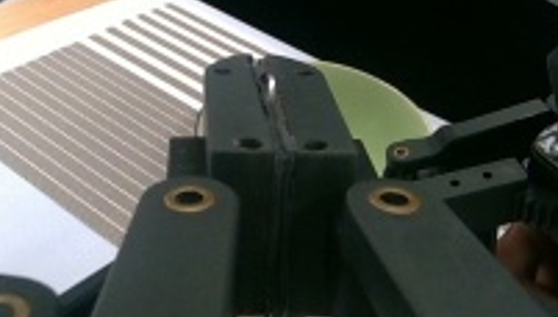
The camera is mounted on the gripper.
If I'm looking through this camera, how far away is the surface at (115, 204) (m)? Number only.
=> 0.381
Is it more than 0.8 m from the camera to the surface at (290, 12)?
=> yes
Give the depth of the surface at (306, 4) relative to the camera. [m] Number only.
=> 1.454
Tell me the distance from the viewpoint to the surface at (417, 159). [m] Number only.
=> 0.200
Would you say the surface at (456, 101) is behind the surface at (187, 123), depth-wise, from the camera's view?
=> yes
what is distance of the surface at (154, 271) to the camera
[m] Number only.
=> 0.063
How far does the surface at (290, 12) sit from the surface at (187, 123) (m)? Number only.
=> 1.088
